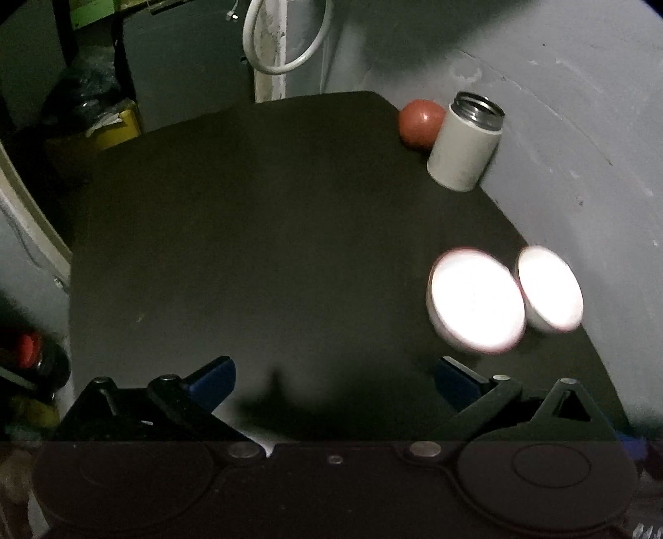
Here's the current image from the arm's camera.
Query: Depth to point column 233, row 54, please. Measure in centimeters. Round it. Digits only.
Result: 77
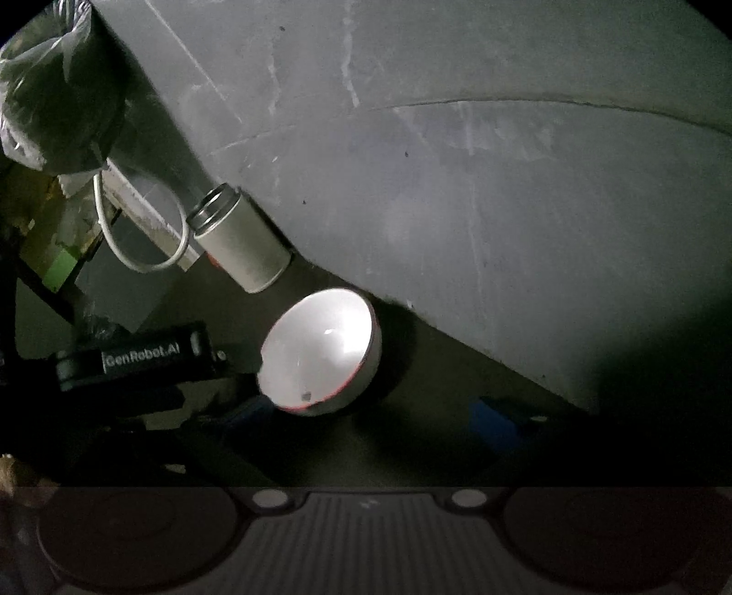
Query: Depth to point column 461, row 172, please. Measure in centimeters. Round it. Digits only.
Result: 9
